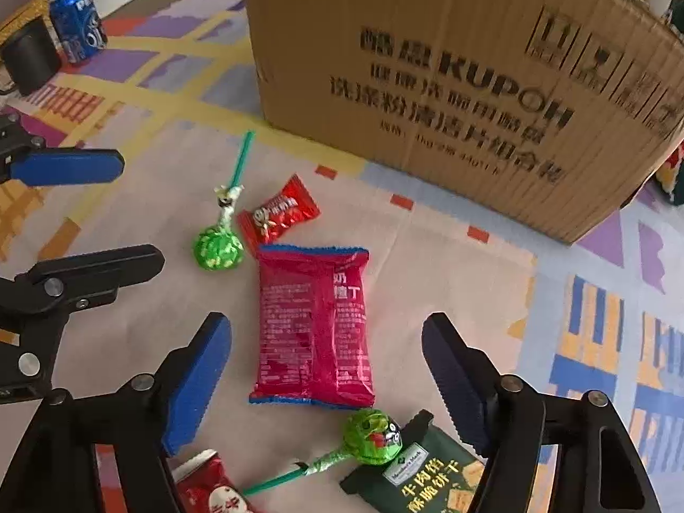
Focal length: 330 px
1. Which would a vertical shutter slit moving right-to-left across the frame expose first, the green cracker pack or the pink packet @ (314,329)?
The green cracker pack
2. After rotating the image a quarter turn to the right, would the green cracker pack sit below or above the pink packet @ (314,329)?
Below
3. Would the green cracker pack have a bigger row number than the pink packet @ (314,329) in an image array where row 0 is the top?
Yes
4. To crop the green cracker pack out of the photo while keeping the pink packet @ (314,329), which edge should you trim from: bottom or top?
Bottom
